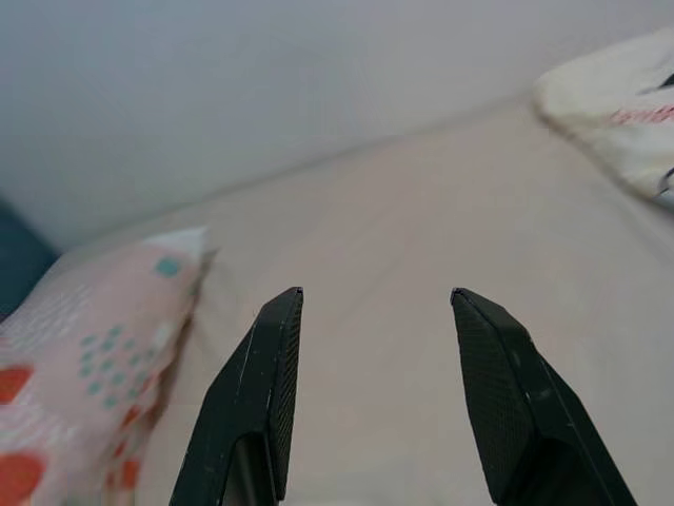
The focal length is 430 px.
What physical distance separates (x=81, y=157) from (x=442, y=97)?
77.3 cm

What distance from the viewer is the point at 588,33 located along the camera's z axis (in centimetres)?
81.1

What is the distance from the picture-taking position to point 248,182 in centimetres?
96.6

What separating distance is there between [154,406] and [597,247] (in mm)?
612

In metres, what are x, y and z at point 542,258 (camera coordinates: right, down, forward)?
(0.265, 0.012, 0.550)

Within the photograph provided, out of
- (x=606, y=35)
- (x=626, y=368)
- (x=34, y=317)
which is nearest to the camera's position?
(x=626, y=368)

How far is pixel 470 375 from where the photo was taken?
100mm

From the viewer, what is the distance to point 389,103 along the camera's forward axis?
0.869 meters

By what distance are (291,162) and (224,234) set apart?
8.77 inches

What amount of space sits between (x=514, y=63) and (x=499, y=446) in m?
0.913

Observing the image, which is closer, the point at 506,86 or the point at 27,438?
the point at 27,438

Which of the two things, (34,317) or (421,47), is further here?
(421,47)

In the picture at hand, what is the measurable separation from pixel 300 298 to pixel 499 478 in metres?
0.055

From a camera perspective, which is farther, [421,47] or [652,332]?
[421,47]

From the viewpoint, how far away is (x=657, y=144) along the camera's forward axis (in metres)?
0.554

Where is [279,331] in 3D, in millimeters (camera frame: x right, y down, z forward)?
(-11, 16, 85)

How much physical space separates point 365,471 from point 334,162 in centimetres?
63.4

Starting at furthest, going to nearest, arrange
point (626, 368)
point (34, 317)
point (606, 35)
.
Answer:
point (606, 35) > point (34, 317) > point (626, 368)

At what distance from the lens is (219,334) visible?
2.123ft

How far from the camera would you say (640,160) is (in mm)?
556

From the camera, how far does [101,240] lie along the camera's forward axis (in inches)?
40.10

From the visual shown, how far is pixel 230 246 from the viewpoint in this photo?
0.808 meters

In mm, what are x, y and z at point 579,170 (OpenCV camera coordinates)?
(367, -120, 646)
